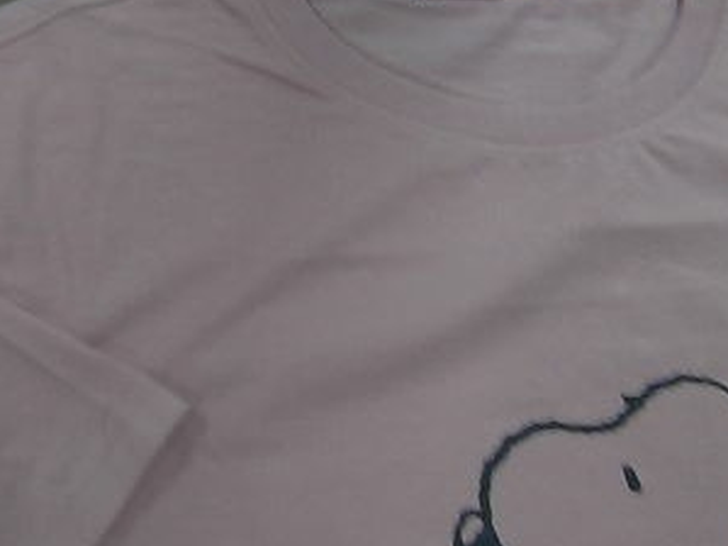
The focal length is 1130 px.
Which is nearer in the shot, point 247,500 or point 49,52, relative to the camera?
point 247,500

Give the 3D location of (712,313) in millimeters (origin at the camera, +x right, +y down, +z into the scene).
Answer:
(114, 13, 387)

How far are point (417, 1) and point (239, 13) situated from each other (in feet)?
0.220

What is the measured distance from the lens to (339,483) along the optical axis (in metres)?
0.332

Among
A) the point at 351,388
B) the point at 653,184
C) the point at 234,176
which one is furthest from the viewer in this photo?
the point at 653,184

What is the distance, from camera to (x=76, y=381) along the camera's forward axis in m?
0.328

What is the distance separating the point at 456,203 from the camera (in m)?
0.382

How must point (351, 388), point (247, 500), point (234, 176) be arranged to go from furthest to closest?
point (234, 176), point (351, 388), point (247, 500)

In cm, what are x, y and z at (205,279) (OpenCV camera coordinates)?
(-4.9, 0.2, 35.0)

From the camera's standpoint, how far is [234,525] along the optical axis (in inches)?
12.61

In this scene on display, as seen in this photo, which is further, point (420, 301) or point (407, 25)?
point (407, 25)

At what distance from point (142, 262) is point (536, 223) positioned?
0.132 metres

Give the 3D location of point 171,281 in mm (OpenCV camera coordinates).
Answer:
(-60, 3, 348)

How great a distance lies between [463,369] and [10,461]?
5.48 inches

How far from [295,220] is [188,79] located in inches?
2.50

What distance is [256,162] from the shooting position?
0.372 m

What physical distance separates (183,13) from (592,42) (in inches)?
5.95

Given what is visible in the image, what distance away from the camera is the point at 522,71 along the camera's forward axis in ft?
1.355

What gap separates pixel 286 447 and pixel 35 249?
0.322ft

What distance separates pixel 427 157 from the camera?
387 mm

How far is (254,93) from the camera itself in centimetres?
38.4

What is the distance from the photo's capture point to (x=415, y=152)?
0.387 metres

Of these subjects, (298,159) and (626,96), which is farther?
(626,96)
